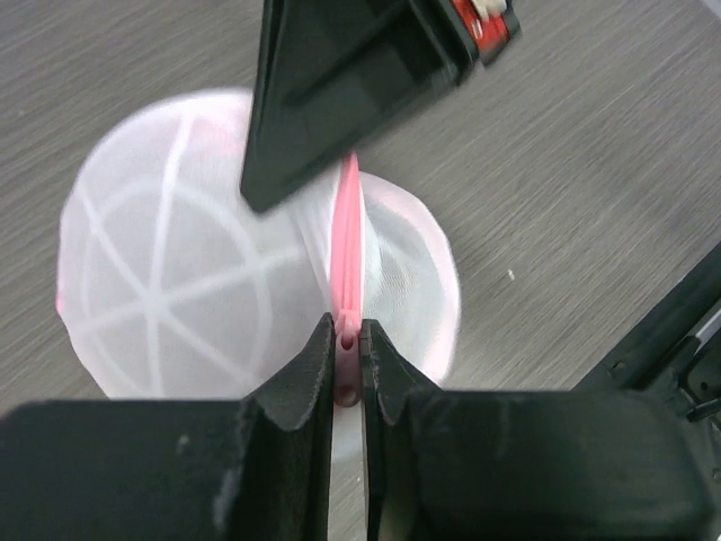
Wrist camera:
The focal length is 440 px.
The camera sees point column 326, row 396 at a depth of 3.5 in.
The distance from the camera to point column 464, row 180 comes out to 14.5 in.
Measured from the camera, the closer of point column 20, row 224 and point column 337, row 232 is point column 337, row 232.
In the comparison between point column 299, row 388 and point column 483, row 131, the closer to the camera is point column 299, row 388.
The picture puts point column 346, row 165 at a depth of 6.0 in.
